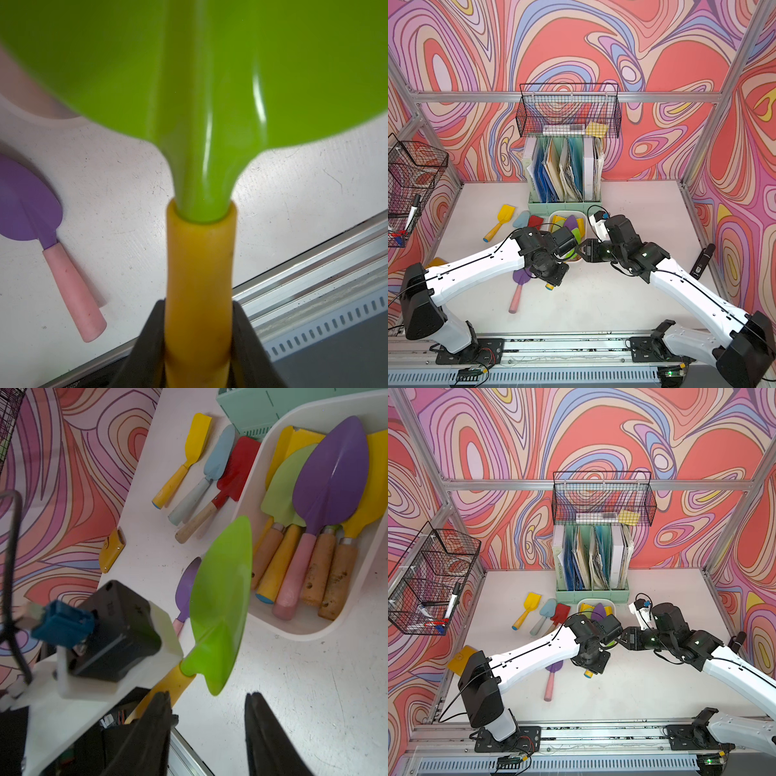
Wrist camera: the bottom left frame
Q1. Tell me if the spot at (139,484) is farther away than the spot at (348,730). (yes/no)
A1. yes

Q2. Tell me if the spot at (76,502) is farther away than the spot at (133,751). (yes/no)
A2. yes

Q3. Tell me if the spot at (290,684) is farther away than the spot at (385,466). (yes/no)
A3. yes

